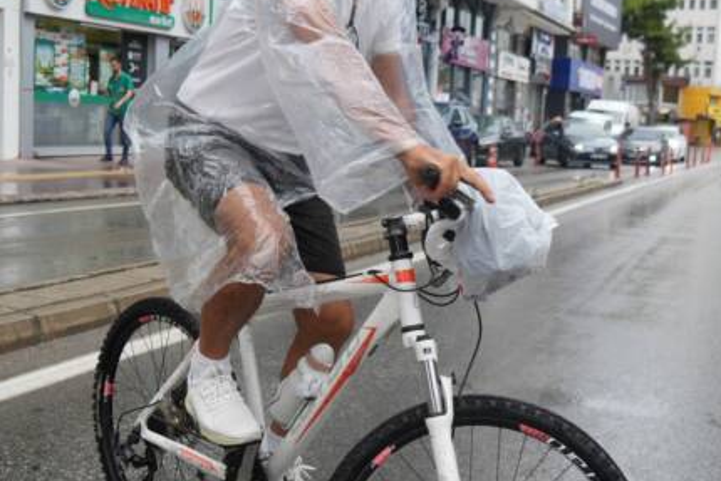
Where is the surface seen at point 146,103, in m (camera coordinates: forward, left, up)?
(3.35, 0.62, 0.40)

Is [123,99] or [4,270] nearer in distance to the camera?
[4,270]

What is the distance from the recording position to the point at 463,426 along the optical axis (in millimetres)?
2478

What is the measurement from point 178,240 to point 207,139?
0.31 meters

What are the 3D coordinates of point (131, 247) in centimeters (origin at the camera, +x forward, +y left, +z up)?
(1030, 204, -7)

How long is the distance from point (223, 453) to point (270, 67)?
3.38 feet

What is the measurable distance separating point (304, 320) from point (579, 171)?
105ft

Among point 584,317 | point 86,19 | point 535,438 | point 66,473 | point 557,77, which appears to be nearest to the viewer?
point 535,438

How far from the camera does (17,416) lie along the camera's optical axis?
4757 millimetres

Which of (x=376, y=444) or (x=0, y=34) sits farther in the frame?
(x=0, y=34)

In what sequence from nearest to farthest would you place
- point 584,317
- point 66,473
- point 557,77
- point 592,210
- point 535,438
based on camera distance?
1. point 535,438
2. point 66,473
3. point 584,317
4. point 592,210
5. point 557,77

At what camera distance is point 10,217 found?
41.0ft

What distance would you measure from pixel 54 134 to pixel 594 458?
22847mm

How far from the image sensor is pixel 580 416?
531cm

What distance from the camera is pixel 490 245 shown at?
2.51m

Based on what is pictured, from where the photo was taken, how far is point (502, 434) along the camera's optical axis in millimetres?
2458

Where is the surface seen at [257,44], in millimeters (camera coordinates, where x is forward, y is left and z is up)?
(2899, 257, 492)

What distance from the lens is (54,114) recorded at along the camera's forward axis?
24.0 meters

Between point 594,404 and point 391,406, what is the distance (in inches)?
42.6

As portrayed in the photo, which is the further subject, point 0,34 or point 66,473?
point 0,34

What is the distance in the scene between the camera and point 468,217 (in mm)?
2527

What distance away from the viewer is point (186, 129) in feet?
10.0

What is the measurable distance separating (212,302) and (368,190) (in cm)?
63
